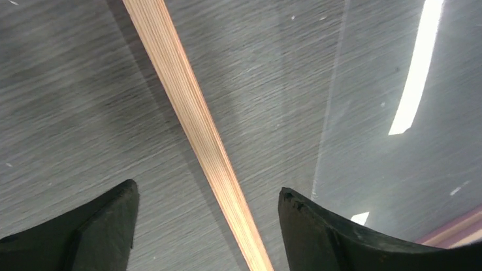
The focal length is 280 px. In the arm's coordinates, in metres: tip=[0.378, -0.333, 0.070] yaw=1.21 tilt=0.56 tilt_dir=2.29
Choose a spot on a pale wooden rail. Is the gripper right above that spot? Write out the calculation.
Pale wooden rail: pixel (148, 12)
Going straight down, the gripper lands at: (188, 156)
Error right in the image ≈ -0.021 m
Error up in the image ≈ 0.087 m
Image right, in the arm's axes = (cos(yaw), sin(yaw)) = (cos(1.21), sin(1.21)) = (0.353, 0.936)
Image up, in the arm's axes = (-sin(yaw), cos(yaw)) = (-0.936, 0.353)
Move = error right * image right + error up * image up = -0.021 * (0.353, 0.936) + 0.087 * (-0.936, 0.353) = (-0.089, 0.011) m
New position = tip + move = (0.378, -0.333) + (-0.089, 0.011) = (0.289, -0.322) m
Distance to move = sqrt((-0.089)^2 + 0.011^2) = 0.090 m
Lined up (within 0.02 m)? 0.090 >= 0.02, so no
